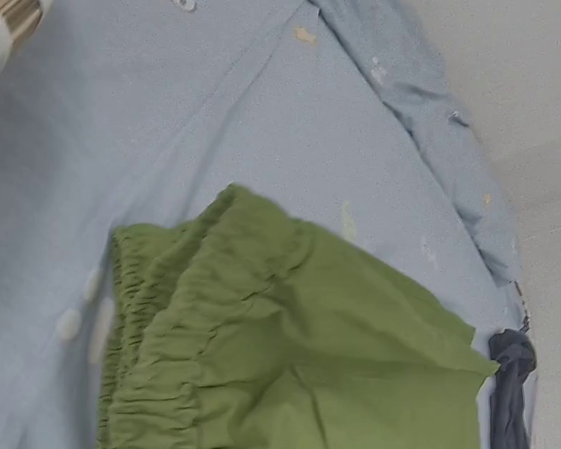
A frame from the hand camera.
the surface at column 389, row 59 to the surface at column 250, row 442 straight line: 58.5 cm.
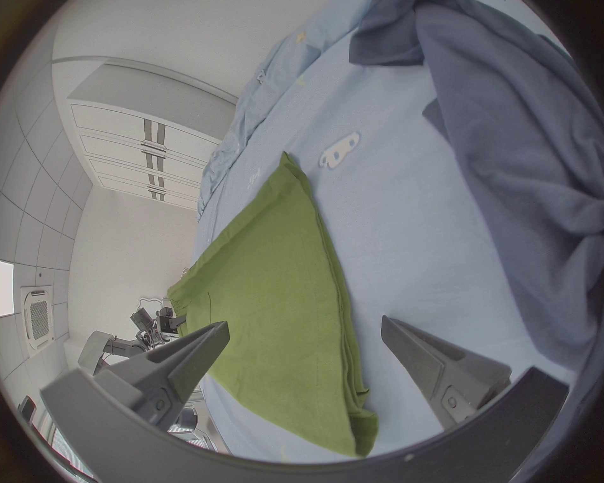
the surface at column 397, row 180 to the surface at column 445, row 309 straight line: 8.3 cm.
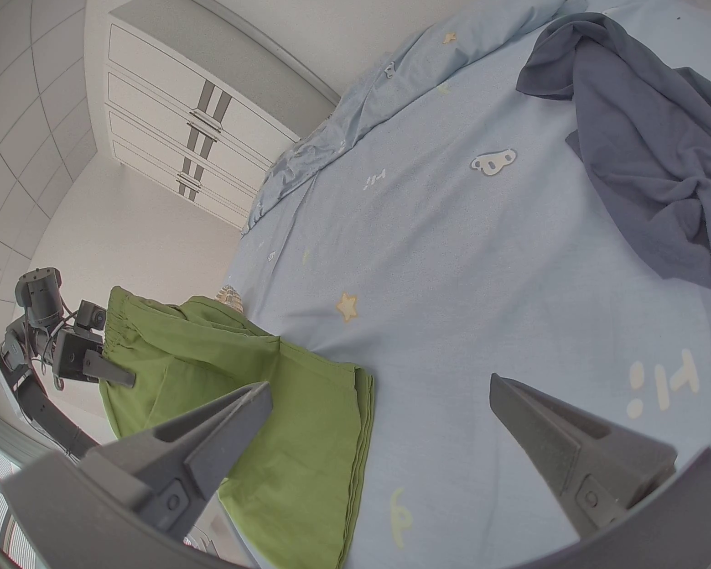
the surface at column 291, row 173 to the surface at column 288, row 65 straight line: 111.4 cm.
